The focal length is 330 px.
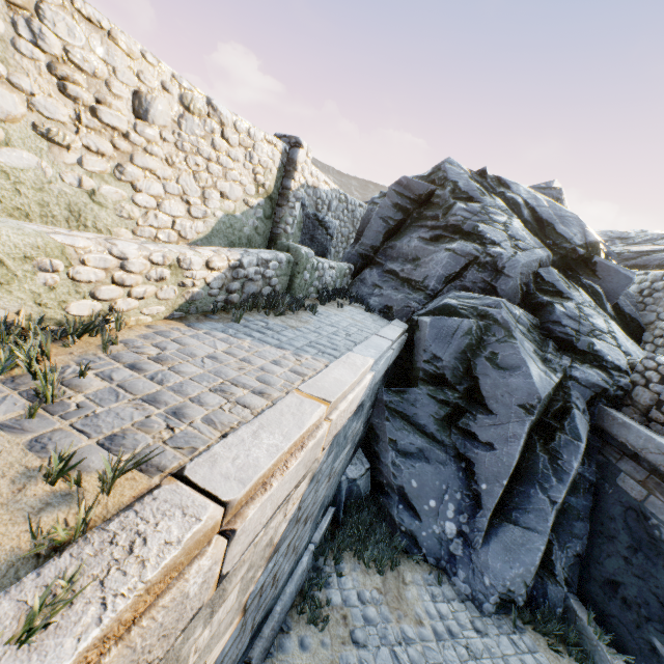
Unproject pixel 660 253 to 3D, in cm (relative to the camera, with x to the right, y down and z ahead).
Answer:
(1334, -318, 1348)

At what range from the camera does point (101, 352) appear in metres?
3.03

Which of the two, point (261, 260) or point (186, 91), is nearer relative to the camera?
point (186, 91)

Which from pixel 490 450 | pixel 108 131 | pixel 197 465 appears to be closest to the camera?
pixel 197 465

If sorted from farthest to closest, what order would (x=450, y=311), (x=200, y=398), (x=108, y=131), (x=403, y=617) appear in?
(x=450, y=311)
(x=403, y=617)
(x=108, y=131)
(x=200, y=398)

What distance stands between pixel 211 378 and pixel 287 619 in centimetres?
364

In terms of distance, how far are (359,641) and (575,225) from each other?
10.3m

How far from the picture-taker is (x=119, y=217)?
4.09 metres

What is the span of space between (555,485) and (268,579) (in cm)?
503

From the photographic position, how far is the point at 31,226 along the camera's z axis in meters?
2.78

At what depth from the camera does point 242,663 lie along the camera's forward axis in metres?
3.56

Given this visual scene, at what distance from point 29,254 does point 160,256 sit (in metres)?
1.27

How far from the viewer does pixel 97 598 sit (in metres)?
1.18

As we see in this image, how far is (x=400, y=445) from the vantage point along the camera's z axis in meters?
6.30

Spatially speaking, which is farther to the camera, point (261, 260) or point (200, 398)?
point (261, 260)

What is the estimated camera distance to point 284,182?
6.87 metres

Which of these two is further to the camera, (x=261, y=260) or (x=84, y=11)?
(x=261, y=260)

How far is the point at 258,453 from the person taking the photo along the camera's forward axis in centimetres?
213

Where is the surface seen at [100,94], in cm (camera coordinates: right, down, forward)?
(-242, -247, 346)

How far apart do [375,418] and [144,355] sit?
193 inches

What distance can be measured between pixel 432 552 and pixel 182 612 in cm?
567

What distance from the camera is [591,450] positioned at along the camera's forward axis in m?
6.20

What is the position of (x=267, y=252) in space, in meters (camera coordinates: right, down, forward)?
(-1.17, -1.43, 6.00)
